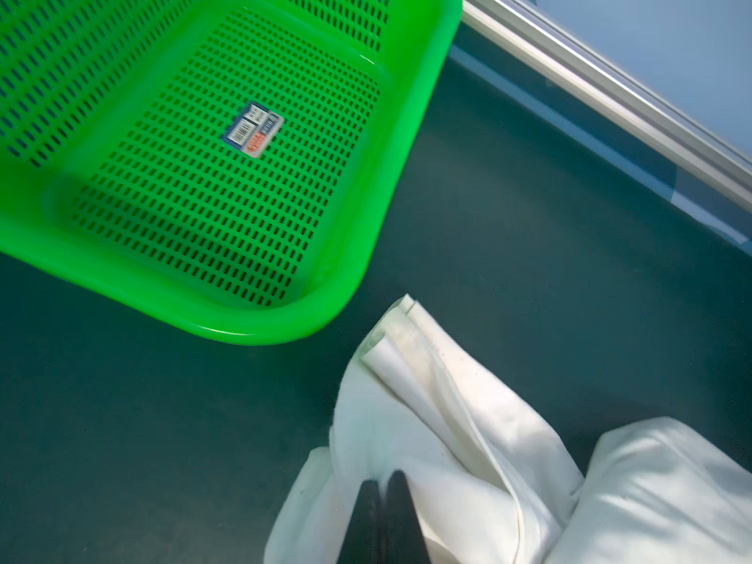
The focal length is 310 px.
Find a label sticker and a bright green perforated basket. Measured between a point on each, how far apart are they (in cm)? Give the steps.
Label sticker: pixel (256, 126), depth ≈ 29.2 cm
Bright green perforated basket: pixel (90, 98), depth ≈ 24.4 cm
Offset across the image ≈ 11.1 cm
Depth offset = 29.2 − 24.4 = 4.8 cm
Total distance = √(offset across the image² + depth offset²) = √(11.1² + 4.8²) = 12.1 cm
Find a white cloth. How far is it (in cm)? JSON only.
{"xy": [669, 506], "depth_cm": 22.8}
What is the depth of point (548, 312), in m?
0.323
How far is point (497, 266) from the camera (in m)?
0.323
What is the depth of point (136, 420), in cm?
21.0
